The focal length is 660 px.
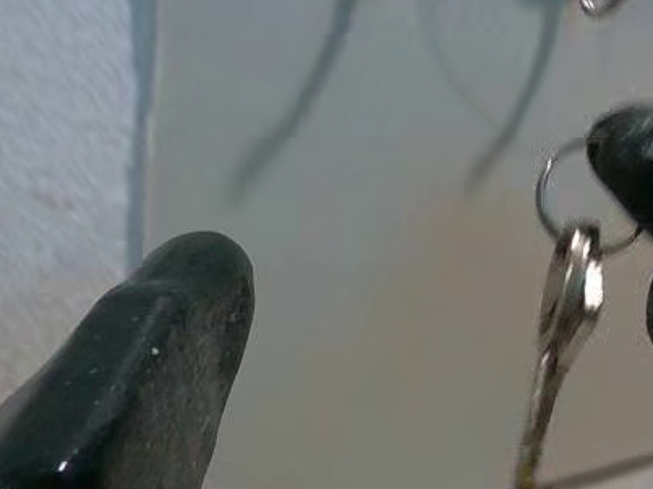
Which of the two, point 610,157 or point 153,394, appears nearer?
point 153,394

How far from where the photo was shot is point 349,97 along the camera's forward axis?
0.15 meters

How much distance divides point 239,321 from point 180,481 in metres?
0.02

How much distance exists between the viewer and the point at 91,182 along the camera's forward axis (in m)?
0.14

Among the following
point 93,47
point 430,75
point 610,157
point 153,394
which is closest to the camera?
point 153,394

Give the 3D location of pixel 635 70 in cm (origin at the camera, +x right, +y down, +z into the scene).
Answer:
(9.1, -5.1, 18.3)

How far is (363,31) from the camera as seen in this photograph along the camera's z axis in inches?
5.92

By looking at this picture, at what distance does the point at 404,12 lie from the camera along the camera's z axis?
6.00 inches

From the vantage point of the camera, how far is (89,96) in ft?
0.46

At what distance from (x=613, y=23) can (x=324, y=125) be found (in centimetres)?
8.9

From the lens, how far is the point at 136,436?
0.07 m

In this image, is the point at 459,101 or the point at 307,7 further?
the point at 459,101

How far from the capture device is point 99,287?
0.15 meters

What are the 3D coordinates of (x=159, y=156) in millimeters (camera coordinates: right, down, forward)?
(-35, -19, 147)

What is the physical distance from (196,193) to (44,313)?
41 mm

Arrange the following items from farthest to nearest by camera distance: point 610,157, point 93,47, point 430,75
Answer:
point 430,75 > point 93,47 > point 610,157

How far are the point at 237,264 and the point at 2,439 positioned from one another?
0.04 meters

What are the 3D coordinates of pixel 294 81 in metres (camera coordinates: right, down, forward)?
(-0.007, -0.037, 0.150)

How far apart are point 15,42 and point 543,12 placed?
0.402 ft

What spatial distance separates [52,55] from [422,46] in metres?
0.08

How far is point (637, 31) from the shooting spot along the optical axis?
179 millimetres

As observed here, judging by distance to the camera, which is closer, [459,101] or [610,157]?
[610,157]

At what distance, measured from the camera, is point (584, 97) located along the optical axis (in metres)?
0.18
